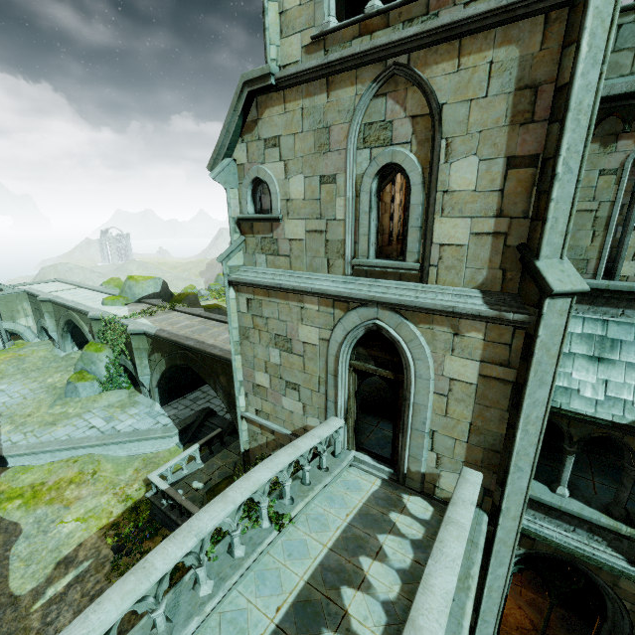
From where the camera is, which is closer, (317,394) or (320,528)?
(320,528)

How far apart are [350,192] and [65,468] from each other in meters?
18.8

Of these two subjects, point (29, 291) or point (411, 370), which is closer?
point (411, 370)

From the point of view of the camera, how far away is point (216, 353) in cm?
1466

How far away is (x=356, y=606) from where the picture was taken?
4.92 metres

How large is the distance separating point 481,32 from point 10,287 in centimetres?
3843

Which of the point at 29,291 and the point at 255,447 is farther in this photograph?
the point at 29,291

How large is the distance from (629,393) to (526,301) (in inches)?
121

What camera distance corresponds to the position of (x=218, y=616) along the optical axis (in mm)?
4769

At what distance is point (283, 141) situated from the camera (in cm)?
738

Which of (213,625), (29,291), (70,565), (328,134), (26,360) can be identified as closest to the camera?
(213,625)

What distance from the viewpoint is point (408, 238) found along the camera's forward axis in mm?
6376

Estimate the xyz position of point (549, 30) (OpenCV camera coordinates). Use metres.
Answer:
(3.28, -4.06, 4.51)

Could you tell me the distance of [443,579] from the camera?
3934mm

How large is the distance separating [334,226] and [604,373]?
629cm

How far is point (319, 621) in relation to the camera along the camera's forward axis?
15.5 feet

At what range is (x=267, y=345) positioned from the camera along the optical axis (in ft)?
29.9

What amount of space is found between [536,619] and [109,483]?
57.8 feet

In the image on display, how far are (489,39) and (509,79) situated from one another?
0.70 meters

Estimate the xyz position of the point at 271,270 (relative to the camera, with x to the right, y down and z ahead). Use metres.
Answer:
(-1.22, -1.25, 8.50)

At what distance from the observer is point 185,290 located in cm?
4972

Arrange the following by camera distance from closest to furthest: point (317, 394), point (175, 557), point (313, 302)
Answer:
1. point (175, 557)
2. point (313, 302)
3. point (317, 394)

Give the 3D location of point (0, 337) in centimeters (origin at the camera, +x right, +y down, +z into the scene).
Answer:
(-2773, 173, 2777)
